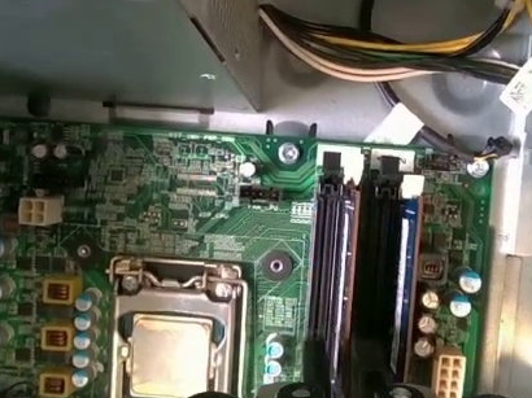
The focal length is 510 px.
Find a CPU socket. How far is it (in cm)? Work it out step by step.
Position in the image: (179, 315)
Edges: (113, 340), (244, 340)
Size in pixels = 244 - 113 = 131 px
True size ≈ 5.0 cm
Depth = focal length · true size / size in pixels = 510 · 5.0 / 131 = 19.5 cm
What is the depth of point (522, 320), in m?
0.217
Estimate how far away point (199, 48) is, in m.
0.098
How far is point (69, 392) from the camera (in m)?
0.195
